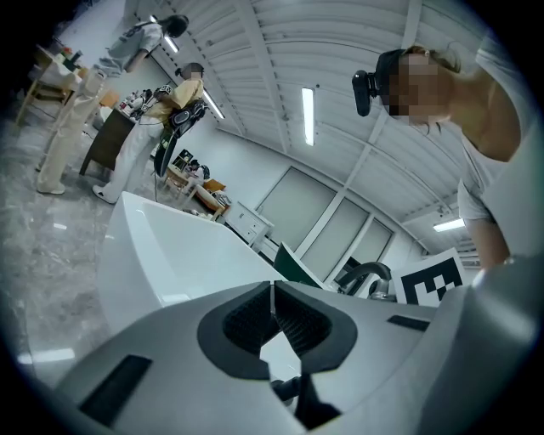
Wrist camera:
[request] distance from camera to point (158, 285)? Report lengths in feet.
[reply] 0.6 ft
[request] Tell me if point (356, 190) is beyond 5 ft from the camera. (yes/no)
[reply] Yes
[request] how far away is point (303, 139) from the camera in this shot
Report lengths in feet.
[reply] 9.4 ft
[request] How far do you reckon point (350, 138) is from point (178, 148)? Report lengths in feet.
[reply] 18.6 ft
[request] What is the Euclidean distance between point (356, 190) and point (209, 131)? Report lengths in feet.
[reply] 19.6 ft
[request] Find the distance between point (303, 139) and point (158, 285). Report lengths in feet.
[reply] 11.7 ft
